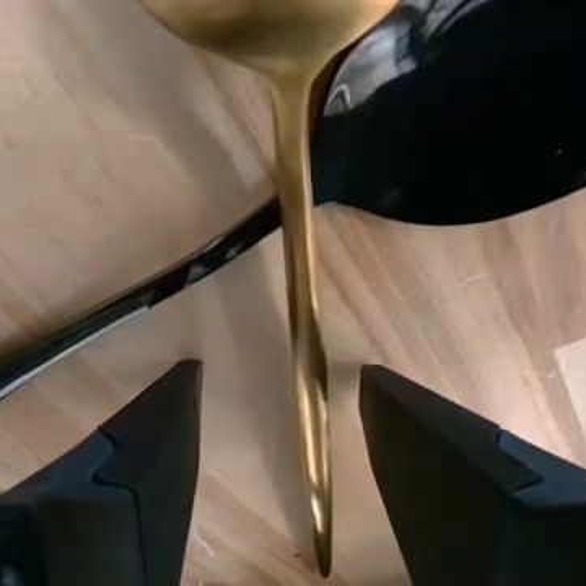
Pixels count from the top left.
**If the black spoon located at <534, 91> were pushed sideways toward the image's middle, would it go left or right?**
Left.

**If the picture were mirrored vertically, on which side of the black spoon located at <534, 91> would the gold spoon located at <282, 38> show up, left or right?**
Left.

